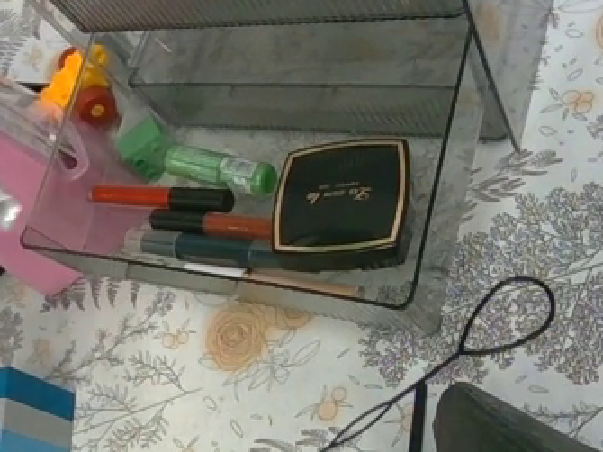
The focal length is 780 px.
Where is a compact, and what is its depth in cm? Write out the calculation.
Location: (346, 180)
Edge pixels: (276, 204), (407, 204)
Span in pixels = 407 - 276 = 131 px
Real span ≈ 6.5 cm
Distance = focal length × real span / span in pixels = 780 × 6.5 / 131 = 38.7 cm
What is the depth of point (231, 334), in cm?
47.4
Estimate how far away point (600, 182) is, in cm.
39.7
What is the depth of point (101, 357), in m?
0.517
